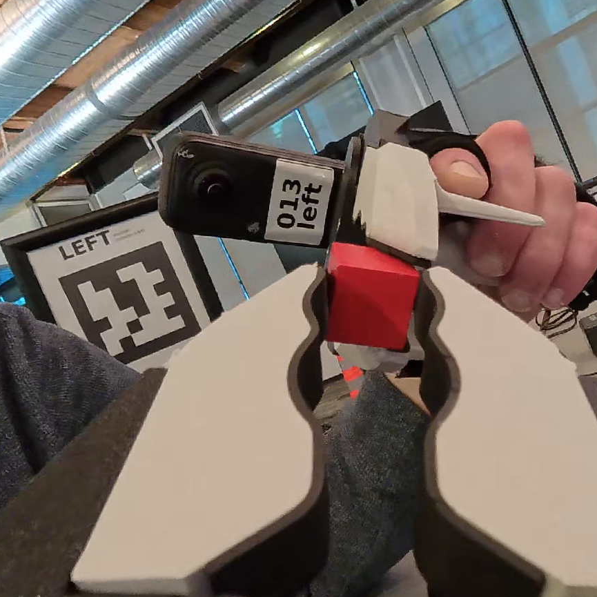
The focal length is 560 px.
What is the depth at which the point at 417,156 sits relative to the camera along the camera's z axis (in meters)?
0.169

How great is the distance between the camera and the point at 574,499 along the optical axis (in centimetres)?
6.7

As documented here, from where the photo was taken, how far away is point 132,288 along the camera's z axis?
34.20 inches

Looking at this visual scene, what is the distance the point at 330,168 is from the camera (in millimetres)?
275

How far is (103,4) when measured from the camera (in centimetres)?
320.4

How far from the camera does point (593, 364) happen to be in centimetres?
86.3

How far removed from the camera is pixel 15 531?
0.233 feet

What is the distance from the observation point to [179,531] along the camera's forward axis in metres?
0.069

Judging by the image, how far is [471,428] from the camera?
7.9cm
